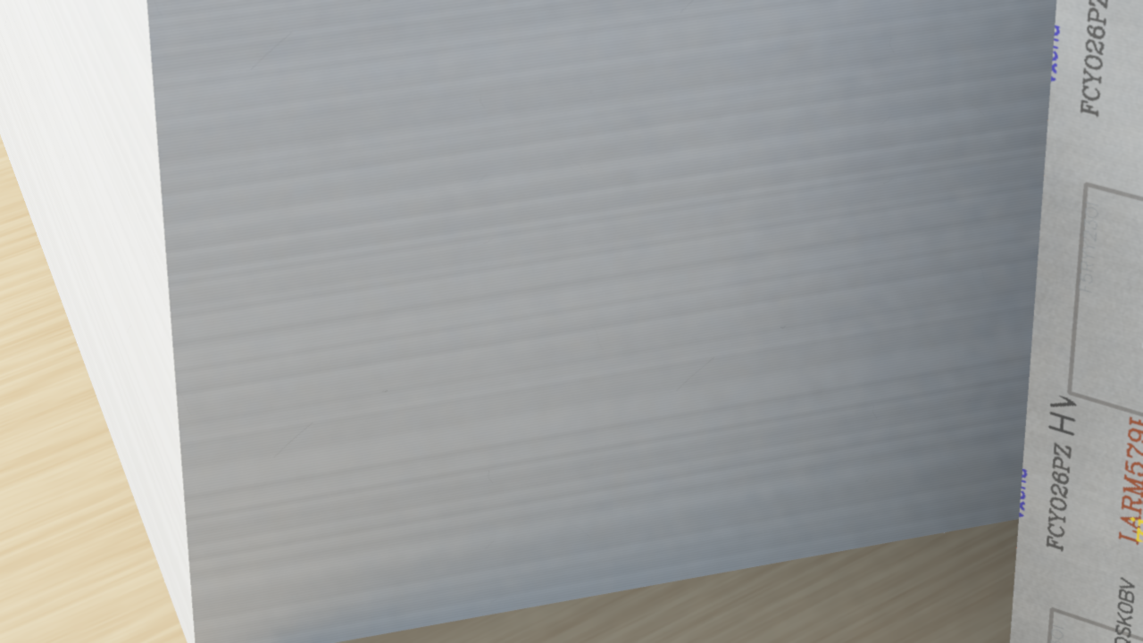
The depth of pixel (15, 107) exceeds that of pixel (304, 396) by 197 millimetres.
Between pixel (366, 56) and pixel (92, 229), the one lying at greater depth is pixel (92, 229).
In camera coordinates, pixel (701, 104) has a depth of 643 millimetres.
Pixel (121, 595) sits 693 millimetres from the camera.
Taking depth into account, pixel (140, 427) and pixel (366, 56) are 122 millimetres apart.
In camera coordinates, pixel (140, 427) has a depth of 697 millimetres.
